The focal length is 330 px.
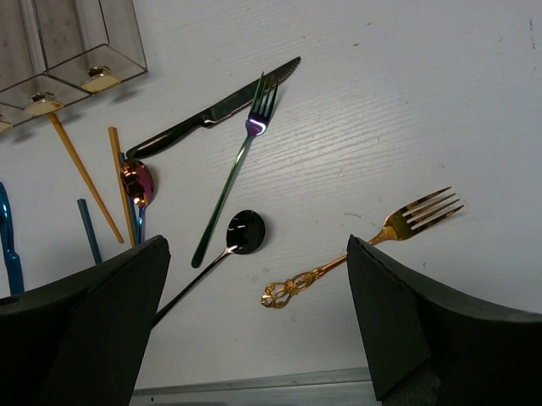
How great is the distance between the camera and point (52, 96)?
368mm

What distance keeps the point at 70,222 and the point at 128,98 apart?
6.59 inches

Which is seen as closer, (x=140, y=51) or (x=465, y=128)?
(x=465, y=128)

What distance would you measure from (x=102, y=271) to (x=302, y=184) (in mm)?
244

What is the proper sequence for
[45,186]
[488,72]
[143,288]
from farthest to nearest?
1. [45,186]
2. [488,72]
3. [143,288]

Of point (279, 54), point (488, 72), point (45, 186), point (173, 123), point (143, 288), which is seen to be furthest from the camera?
point (45, 186)

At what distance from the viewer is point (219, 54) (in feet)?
1.15

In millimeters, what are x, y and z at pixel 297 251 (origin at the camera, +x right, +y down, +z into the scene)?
(26, 43, 328)

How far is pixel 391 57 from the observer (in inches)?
11.98

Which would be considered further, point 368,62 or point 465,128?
point 368,62

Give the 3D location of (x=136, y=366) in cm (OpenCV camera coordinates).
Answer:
(-4.7, 5.6, 11.5)

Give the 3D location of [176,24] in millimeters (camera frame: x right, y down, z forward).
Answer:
(-105, -204, 364)

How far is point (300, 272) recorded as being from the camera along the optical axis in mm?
327

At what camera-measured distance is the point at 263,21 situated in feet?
1.11

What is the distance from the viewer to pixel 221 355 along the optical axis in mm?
350

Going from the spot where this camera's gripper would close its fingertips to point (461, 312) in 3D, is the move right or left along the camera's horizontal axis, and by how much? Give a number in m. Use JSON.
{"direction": "right", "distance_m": 0.046}

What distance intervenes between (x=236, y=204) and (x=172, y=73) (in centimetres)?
16.5

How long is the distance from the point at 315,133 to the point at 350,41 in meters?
0.09

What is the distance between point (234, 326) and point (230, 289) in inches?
1.54

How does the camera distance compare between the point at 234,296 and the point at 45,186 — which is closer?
the point at 234,296

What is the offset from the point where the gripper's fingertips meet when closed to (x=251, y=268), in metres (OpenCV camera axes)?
(-0.013, 0.045, 0.191)

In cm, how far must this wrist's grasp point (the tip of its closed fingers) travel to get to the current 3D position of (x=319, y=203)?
18.2

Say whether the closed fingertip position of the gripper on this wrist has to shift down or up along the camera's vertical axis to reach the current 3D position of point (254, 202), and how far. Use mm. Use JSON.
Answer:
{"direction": "up", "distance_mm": 22}

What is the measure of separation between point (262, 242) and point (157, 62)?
0.774ft

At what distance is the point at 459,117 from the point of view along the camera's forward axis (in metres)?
0.29

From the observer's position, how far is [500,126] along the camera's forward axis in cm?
28.0

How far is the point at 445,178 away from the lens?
292mm
